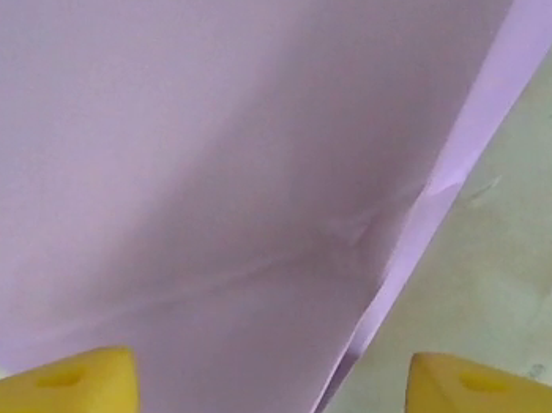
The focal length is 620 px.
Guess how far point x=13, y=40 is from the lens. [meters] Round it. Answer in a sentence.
Point x=13, y=40 lies at roughly 0.15 meters from the camera.
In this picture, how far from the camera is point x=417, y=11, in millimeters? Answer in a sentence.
Looking through the camera, point x=417, y=11 is about 139 millimeters away.
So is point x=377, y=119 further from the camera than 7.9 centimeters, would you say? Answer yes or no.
yes
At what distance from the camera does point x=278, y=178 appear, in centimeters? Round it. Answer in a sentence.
Point x=278, y=178 lies at roughly 15 centimeters from the camera.
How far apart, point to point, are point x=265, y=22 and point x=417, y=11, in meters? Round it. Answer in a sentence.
Measured in 3D, the distance from point x=265, y=22 to point x=417, y=11 is 0.03 meters.
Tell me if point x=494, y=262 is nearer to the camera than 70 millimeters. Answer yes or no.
no
